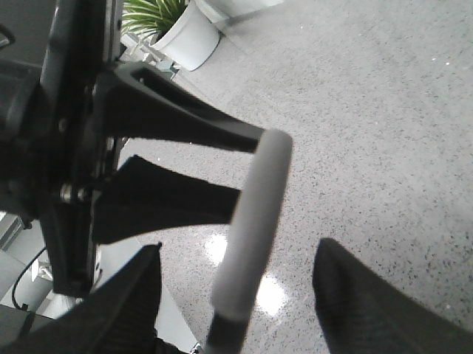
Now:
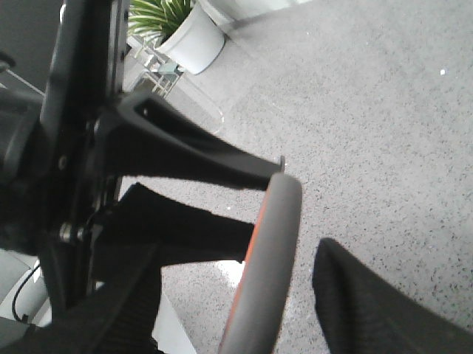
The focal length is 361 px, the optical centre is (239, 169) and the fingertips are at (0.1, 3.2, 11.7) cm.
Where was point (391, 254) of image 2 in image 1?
[386, 235]
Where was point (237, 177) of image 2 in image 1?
[231, 139]
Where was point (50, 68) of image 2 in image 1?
[50, 33]
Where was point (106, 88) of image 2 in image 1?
[104, 54]
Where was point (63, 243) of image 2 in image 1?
[64, 203]
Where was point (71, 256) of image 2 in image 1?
[71, 220]
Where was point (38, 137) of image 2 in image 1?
[39, 99]
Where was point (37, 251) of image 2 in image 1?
[38, 212]
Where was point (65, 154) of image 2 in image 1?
[65, 117]
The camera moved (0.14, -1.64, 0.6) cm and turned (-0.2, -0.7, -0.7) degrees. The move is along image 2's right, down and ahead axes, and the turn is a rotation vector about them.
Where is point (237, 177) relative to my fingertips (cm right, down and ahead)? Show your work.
Same point in image 1: (231, 139)
Lens distortion: small
With the camera's turn undone = (231, 139) rotated by (0.2, 0.7, 0.7) degrees = (236, 138)
Parallax in y = 138 - 177 = -39 px
Pixels from centre = 138 - 169 = -31 px
Depth = (focal length × move down - pixels from centre × move ahead) / parallax = (361 × (-1.64) - (-31) × 0.6) / (-39) = (-592.04 - (-18.6)) / (-39) = -573.44 / (-39) = 14.7 cm
Right of the camera = (x - centre x) × depth / focal length = (237 - 239) × 14.7 / 361 = -0.1 cm
Down from the camera = (y - centre y) × depth / focal length = (177 - 169) × 14.7 / 361 = 0.3 cm
Offset = (right, down, depth) - fingertips = (-0.1, 0.3, 14.7) - (0.1, 3.2, 11.7) = (-0.2, -2.9, 3.0) cm
Would the fingertips close on that exact spot? no
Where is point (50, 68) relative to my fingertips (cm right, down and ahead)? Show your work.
Same point in image 1: (50, 33)
Lens distortion: small
With the camera's turn undone = (50, 33) rotated by (0.2, 0.7, 0.7) degrees = (57, 30)
Parallax in y = 30 - 68 = -38 px
Pixels from centre = 30 - 169 = -139 px
Depth = (focal length × move down - pixels from centre × move ahead) / parallax = (361 × (-1.64) - (-139) × 0.6) / (-38) = (-592.04 - (-83.4)) / (-38) = -508.64 / (-38) = 13.4 cm
Right of the camera = (x - centre x) × depth / focal length = (50 - 239) × 13.4 / 361 = -7.0 cm
Down from the camera = (y - centre y) × depth / focal length = (68 - 169) × 13.4 / 361 = -3.7 cm
Offset = (right, down, depth) - fingertips = (-7.0, -3.7, 13.4) - (0.1, 3.2, 11.7) = (-7.1, -6.9, 1.7) cm
Would the fingertips close on that exact spot? no
